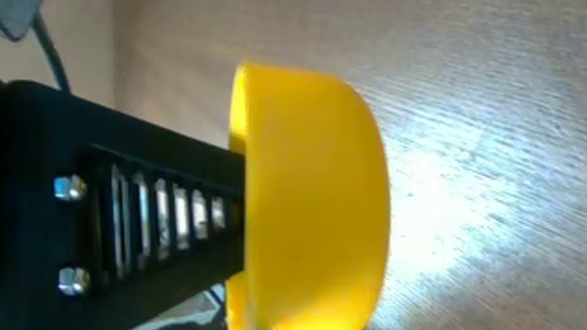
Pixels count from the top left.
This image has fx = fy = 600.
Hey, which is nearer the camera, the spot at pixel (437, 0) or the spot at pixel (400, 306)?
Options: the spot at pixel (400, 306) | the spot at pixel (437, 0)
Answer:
the spot at pixel (437, 0)
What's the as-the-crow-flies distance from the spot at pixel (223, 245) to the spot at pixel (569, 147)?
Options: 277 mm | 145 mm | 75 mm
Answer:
145 mm
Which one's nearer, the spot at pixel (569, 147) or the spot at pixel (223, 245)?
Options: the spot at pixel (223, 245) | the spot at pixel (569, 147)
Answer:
the spot at pixel (223, 245)
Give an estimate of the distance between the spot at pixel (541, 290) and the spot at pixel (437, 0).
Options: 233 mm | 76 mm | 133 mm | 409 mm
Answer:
133 mm
